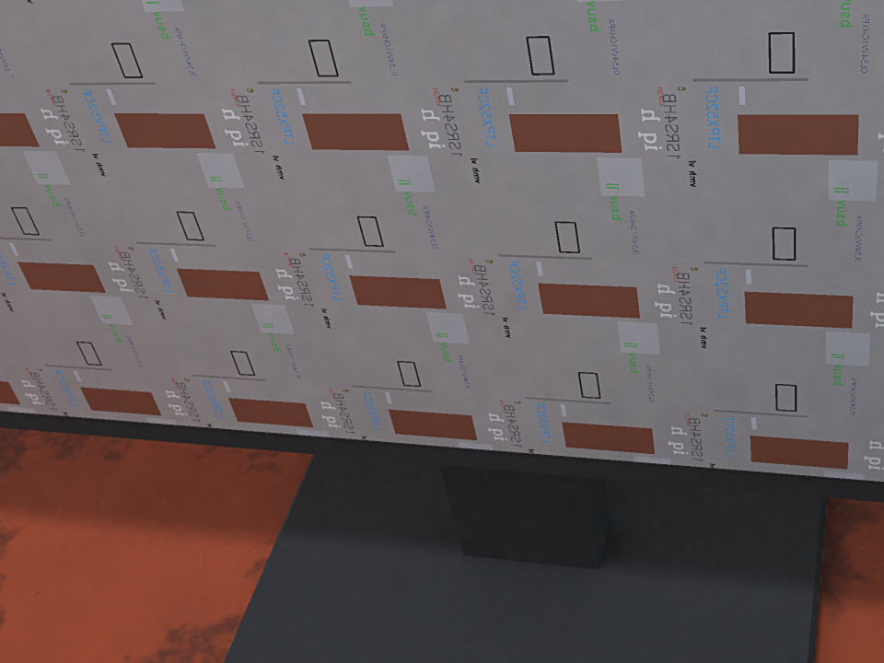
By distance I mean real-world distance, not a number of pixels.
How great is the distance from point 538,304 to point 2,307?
0.203m

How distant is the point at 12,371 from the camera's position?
1.720ft

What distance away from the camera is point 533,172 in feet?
1.285

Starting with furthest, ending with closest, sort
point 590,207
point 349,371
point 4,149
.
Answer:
point 349,371 → point 4,149 → point 590,207

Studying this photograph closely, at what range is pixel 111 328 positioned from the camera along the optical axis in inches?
19.30

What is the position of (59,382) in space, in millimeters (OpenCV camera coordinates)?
(-146, 19, 521)

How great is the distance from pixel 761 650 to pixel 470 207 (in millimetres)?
204

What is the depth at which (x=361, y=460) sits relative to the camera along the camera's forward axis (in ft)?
1.956

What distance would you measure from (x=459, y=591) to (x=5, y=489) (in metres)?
0.235

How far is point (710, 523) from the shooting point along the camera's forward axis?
0.538 meters

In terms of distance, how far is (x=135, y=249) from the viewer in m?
0.458

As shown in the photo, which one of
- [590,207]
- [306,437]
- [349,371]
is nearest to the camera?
[590,207]

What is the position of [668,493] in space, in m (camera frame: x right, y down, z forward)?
(0.092, 0.065, 0.553)

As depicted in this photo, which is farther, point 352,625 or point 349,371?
point 352,625

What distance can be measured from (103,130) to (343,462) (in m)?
0.220

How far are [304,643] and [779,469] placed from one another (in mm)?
198

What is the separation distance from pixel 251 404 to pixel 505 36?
0.634 ft

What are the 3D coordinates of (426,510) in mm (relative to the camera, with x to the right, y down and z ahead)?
(-6, 74, 569)

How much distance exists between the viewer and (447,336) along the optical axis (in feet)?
1.470

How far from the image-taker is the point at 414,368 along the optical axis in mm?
463

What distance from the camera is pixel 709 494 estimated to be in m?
0.549

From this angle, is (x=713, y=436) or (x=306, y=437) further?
(x=306, y=437)

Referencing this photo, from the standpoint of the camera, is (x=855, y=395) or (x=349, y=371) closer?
(x=855, y=395)
